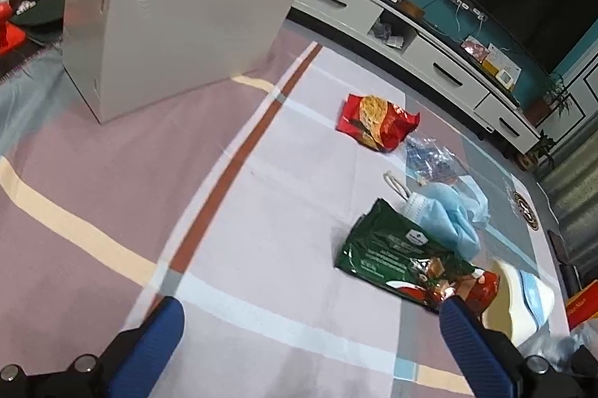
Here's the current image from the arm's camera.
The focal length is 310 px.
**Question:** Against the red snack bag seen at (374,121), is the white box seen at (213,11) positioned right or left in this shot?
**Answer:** Left

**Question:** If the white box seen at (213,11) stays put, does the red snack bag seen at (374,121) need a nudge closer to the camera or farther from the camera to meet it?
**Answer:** Closer

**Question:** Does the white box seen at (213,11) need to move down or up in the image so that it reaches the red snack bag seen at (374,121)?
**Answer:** Down

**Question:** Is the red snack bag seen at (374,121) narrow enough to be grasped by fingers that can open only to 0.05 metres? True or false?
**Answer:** False

